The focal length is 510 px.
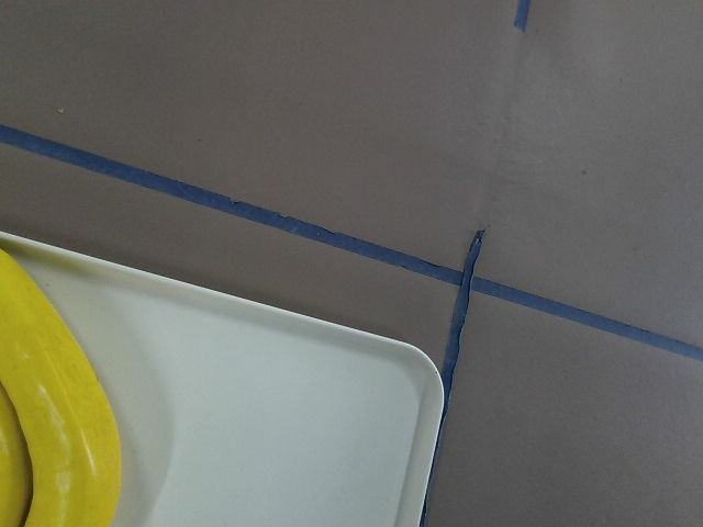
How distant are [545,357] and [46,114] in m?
0.359

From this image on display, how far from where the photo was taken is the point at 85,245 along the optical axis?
0.967 ft

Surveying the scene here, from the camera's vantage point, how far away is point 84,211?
297 mm

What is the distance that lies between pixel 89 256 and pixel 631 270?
1.251ft

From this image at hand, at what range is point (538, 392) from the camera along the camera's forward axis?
14.19 inches

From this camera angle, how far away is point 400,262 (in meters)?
0.345

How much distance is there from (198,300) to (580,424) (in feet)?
0.915

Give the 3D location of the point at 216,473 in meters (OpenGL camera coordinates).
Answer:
(-0.078, -0.120, -0.296)

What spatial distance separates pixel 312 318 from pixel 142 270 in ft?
0.343

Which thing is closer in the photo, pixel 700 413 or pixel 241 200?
pixel 241 200

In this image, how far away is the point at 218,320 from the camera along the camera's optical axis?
307 millimetres

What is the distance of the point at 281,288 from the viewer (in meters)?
0.321

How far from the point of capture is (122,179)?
11.99 inches

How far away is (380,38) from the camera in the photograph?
0.363m

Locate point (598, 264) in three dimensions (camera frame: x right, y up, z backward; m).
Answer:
(0.187, 0.002, -0.388)

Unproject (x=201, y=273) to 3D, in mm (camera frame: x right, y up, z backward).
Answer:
(-91, -5, -309)

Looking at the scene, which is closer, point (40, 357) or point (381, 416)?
point (40, 357)

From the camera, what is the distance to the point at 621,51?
1.387 ft

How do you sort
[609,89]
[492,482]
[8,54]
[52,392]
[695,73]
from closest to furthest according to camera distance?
[52,392] < [8,54] < [492,482] < [609,89] < [695,73]

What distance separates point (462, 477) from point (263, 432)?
0.136m

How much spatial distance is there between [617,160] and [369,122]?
207 millimetres

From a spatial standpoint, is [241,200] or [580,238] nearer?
[241,200]

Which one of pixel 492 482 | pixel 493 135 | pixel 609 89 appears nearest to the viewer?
pixel 492 482
